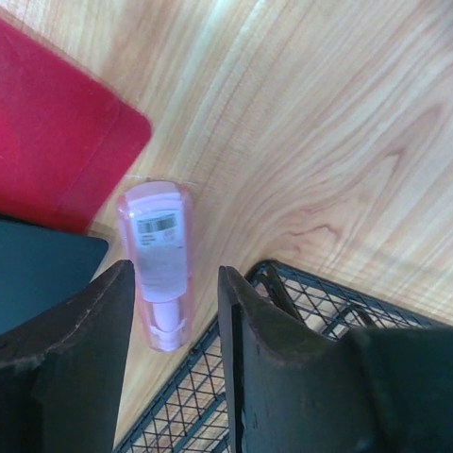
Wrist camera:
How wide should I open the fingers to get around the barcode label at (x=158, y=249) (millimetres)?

18 millimetres

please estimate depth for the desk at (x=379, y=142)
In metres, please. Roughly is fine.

Maybe 0.16 metres.

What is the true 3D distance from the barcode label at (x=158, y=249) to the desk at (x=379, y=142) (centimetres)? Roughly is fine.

~10 centimetres

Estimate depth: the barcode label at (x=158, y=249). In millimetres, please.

Somewhere near 149 millimetres.

